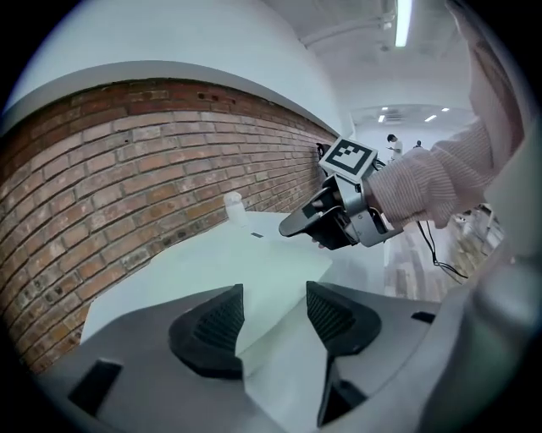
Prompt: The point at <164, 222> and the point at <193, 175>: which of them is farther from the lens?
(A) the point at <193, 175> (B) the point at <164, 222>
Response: A

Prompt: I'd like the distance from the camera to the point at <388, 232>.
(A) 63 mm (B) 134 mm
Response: B

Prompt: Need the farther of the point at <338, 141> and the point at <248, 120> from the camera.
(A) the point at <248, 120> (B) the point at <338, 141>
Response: A

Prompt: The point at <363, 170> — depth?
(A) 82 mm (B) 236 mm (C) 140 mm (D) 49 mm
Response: C

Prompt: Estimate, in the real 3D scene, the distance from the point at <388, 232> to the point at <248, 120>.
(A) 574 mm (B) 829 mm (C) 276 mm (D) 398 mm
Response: B

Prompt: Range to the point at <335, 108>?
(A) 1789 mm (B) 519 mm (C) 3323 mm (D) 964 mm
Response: A

